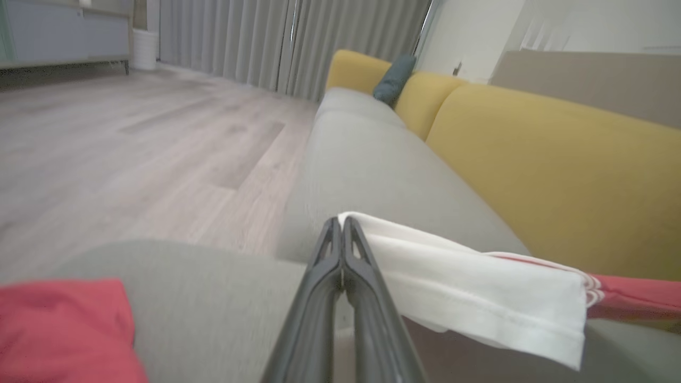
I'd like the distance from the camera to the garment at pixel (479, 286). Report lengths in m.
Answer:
Estimated at 0.136m.
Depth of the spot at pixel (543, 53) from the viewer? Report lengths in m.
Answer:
It's about 1.154m away.
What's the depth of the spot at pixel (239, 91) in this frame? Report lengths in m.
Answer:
Roughly 2.781m.
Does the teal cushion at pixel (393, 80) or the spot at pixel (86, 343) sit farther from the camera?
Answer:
The teal cushion at pixel (393, 80) is the farther one.
